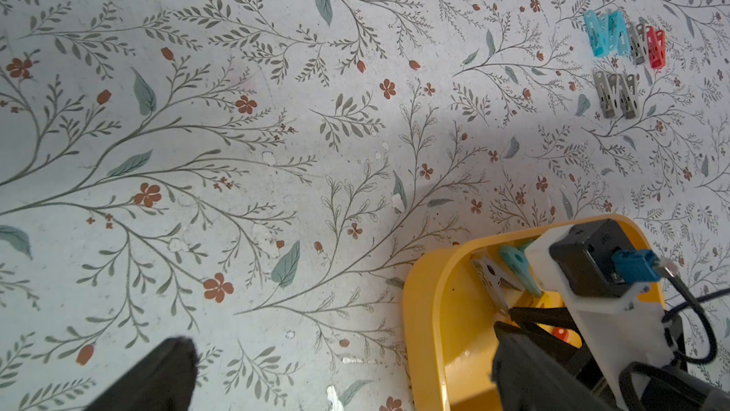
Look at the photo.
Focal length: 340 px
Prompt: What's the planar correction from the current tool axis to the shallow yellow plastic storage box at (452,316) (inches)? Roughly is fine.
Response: 3 inches right, 6 inches down

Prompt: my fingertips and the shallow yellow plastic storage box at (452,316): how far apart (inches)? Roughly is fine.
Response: 9 inches

